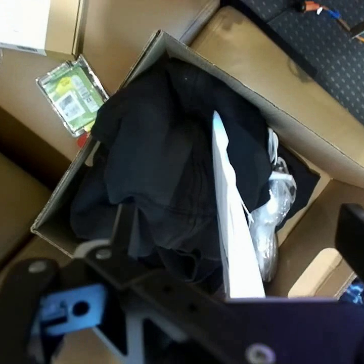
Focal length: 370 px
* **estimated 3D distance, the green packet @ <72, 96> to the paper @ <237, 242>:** 0.45 m
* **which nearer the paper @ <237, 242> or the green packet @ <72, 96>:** The paper
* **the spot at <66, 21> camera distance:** 0.64 m
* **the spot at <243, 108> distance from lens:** 0.53 m
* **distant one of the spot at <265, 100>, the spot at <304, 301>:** The spot at <265, 100>
